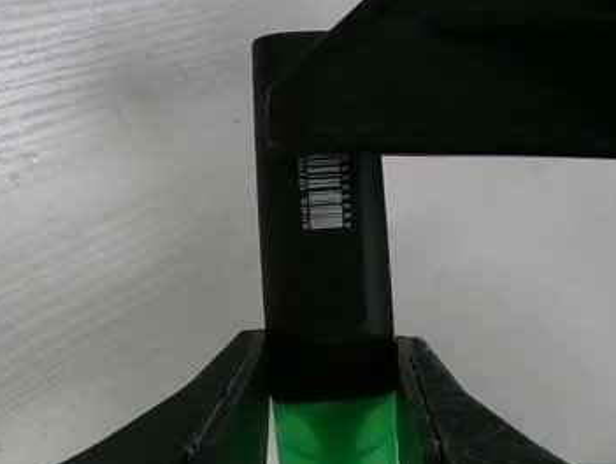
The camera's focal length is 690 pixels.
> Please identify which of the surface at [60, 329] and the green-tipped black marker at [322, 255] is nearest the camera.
the green-tipped black marker at [322, 255]
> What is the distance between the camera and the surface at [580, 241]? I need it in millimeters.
376 mm
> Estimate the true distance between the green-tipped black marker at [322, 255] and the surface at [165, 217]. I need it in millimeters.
119 mm
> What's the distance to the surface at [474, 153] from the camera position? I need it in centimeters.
12.3 cm
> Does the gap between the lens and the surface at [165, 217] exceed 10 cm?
yes
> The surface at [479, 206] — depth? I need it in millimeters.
334 mm
